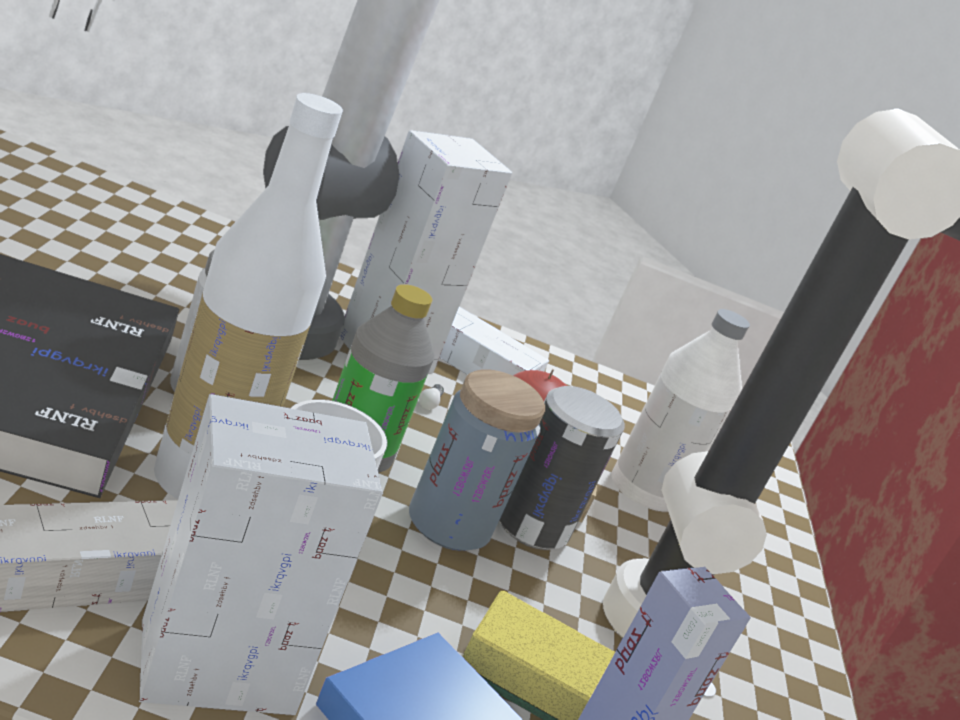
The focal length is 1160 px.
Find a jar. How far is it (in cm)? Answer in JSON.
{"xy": [476, 460], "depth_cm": 85.6}
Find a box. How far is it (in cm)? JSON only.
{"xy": [256, 556], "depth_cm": 63.0}
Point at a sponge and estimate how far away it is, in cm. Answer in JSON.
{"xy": [536, 659], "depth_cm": 77.0}
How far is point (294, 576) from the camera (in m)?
0.64
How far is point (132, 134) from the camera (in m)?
3.32
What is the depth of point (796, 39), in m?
3.68
